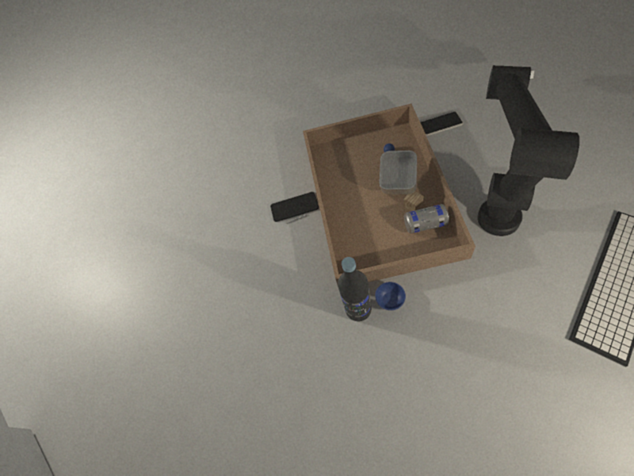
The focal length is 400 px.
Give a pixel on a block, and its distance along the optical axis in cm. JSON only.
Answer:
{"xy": [413, 201], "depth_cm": 124.2}

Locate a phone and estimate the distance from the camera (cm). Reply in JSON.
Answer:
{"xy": [294, 206], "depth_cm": 135.4}

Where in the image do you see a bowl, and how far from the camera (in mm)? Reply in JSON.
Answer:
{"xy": [390, 296], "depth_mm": 1145}

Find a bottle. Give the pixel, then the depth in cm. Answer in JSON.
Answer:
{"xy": [354, 291], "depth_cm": 95.6}

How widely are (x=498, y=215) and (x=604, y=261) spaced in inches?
11.66

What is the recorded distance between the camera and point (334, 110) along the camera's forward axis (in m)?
1.56

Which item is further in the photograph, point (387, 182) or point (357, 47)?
point (357, 47)

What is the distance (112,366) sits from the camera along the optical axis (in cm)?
118.2

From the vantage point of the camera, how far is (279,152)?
59.07 inches

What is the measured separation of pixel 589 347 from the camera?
98.5 centimetres

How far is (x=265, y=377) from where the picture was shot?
1092mm

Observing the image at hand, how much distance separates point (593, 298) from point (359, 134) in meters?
0.90

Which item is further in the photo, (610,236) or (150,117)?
(150,117)

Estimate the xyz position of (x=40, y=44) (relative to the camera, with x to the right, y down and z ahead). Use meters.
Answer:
(-1.539, -1.077, 2.203)

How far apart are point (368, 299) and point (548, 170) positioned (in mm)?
503

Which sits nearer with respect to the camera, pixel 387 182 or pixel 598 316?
pixel 598 316

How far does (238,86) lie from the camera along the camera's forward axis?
1.73 m

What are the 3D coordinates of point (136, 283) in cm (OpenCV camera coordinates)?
(-59.7, 15.1, 131.4)

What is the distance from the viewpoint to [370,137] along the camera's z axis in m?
1.46

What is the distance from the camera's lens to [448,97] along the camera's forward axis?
1497 mm

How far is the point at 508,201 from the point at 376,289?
1.394 ft
